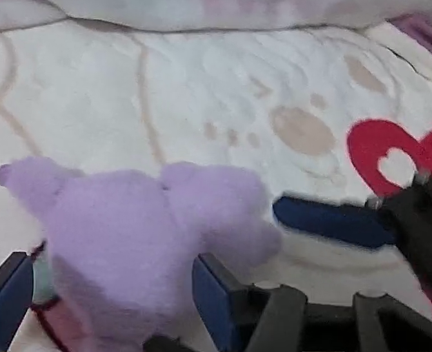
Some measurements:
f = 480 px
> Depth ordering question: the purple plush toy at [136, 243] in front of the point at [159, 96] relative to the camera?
yes
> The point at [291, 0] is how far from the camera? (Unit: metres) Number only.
0.33
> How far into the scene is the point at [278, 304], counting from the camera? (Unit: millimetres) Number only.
99
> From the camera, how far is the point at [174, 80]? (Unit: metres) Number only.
0.28
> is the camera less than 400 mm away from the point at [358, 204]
yes
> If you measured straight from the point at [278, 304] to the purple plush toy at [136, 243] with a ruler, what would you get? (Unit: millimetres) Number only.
83
